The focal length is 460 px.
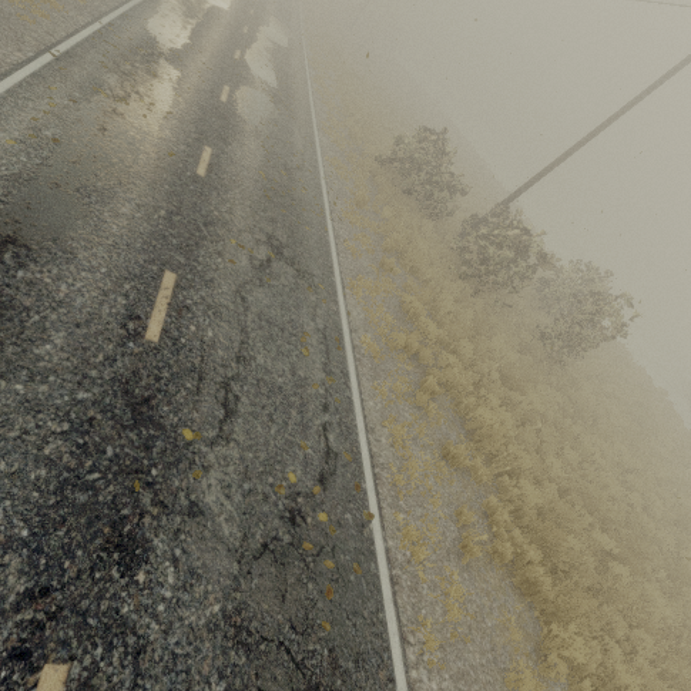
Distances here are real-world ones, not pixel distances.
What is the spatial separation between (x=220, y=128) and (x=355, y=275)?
17.3ft

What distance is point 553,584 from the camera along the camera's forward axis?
859cm

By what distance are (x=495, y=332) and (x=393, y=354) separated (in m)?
6.07

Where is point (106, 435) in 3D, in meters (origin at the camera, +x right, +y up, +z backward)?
(-2.56, -0.94, -4.76)

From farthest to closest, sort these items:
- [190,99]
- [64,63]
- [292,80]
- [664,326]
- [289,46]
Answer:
[664,326] → [289,46] → [292,80] → [190,99] → [64,63]

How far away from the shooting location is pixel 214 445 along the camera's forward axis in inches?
219

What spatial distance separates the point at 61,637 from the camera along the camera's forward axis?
3603 mm

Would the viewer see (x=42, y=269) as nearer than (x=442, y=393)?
Yes

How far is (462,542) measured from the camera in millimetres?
7610

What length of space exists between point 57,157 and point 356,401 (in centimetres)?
645

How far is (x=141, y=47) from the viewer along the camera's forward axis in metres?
11.8

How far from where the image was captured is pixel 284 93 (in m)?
17.3

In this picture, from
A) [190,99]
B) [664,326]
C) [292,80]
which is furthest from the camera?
[664,326]

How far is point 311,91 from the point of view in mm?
20541

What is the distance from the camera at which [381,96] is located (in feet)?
99.3

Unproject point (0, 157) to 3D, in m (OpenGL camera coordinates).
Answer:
(-5.13, 2.80, -6.25)

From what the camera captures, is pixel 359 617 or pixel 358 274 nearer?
pixel 359 617

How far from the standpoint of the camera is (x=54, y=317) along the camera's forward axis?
521cm

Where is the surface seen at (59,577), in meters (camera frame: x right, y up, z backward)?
(-2.41, -1.94, -3.81)

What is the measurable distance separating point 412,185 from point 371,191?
2.92 meters

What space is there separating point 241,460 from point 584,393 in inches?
534
